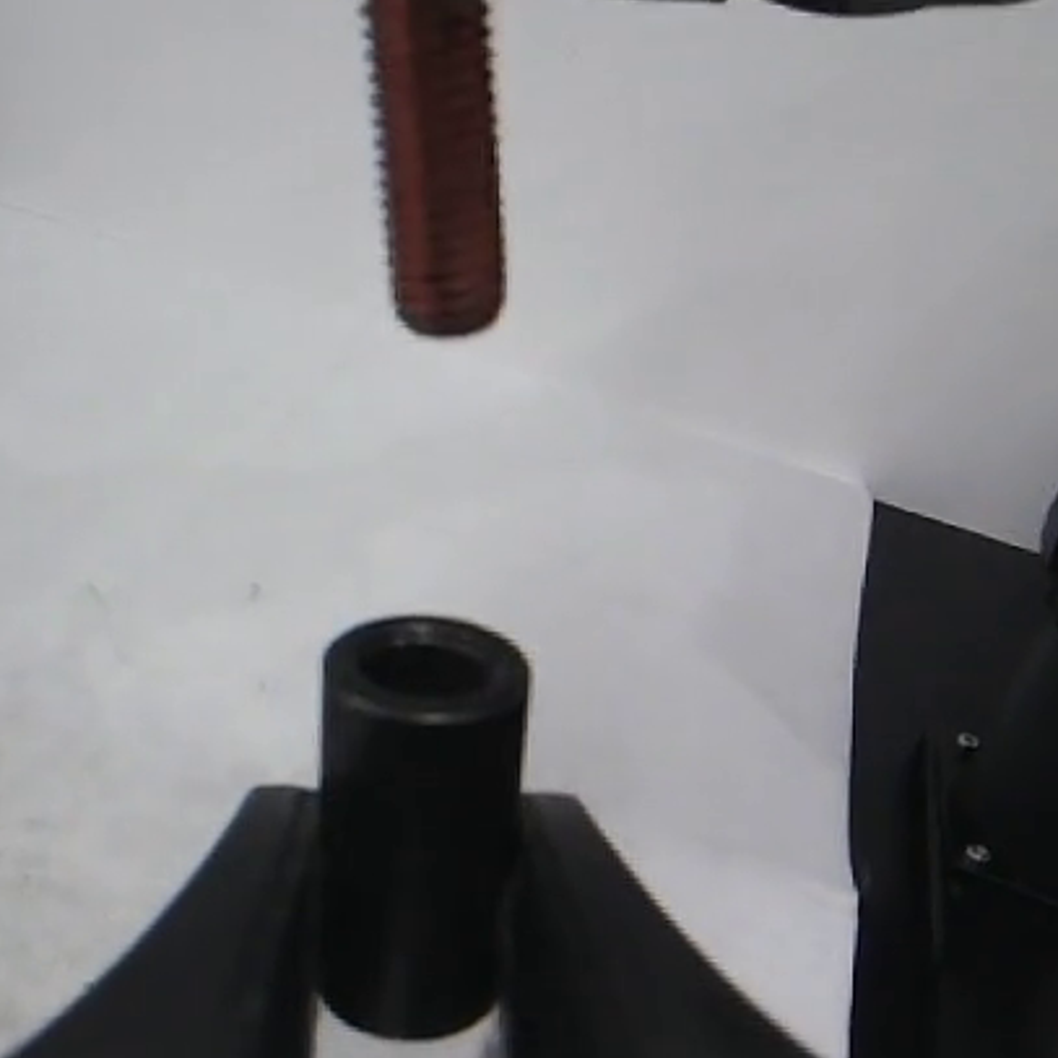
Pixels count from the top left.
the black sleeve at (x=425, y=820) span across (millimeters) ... 18
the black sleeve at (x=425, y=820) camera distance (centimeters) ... 11
